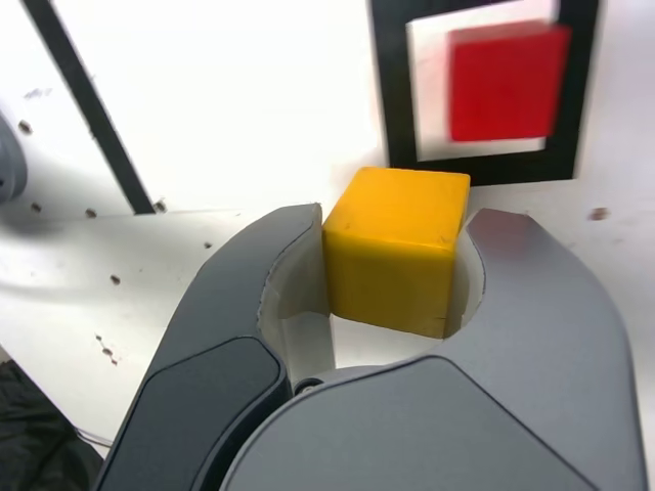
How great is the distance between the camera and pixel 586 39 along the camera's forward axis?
0.17 meters

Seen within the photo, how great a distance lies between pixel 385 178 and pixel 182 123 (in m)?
0.16

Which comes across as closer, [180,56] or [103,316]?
[180,56]

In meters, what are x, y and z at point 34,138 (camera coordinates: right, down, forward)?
(-0.202, -0.075, 0.276)

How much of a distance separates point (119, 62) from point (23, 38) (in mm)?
62

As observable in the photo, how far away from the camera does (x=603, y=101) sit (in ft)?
0.61

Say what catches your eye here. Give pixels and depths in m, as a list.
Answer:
- yellow cube [394, 250]: 0.112 m

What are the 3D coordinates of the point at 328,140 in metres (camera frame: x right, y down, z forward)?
(0.002, -0.060, 0.228)

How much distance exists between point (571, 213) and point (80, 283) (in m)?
0.39

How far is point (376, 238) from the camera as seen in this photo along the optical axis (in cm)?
11.4

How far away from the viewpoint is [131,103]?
24.3 centimetres

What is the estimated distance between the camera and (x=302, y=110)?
0.726 feet

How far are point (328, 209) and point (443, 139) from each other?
0.266 ft

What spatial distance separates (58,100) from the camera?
25.3 cm

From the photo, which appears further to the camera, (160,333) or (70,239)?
(160,333)

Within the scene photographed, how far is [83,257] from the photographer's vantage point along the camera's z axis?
33.7 cm

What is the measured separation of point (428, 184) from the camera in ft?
0.44

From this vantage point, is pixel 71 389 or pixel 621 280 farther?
pixel 71 389
